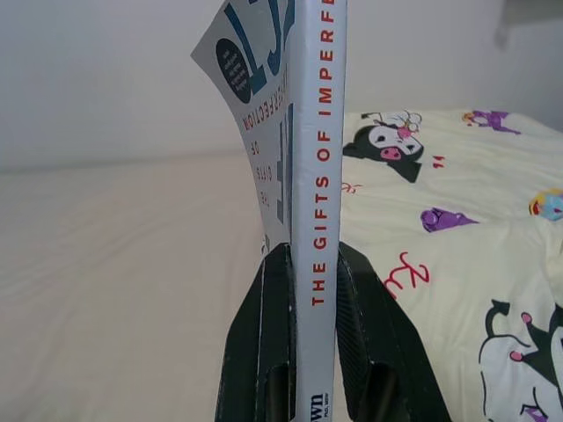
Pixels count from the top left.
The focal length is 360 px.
Prompt: camera distance: the surface at [371, 144] less than the grey paperback book @ [311, 176]? Answer in JSON.
Response: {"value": false}

Prompt: Find the distance between the surface at [25, 188] and the grey paperback book @ [311, 176]. Report lengths in mm. Answer in JSON.
Response: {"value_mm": 1056}

Prompt: What's the front-to-back distance from the surface at [272, 332] to the surface at [465, 32], relative to the camera in mm? Answer in JSON.
Response: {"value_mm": 768}

Prompt: Along the viewing direction, how far away is the surface at [433, 200] in mm? Answer in JSON.
Response: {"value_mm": 628}

Prompt: Who is nearer to the camera, the surface at [25, 188] or the surface at [291, 344]? Answer in JSON.
Response: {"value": "surface at [291, 344]"}

Prompt: Along the viewing direction, how far away is the surface at [25, 219] in mm? Answer in JSON.
Response: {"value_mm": 806}

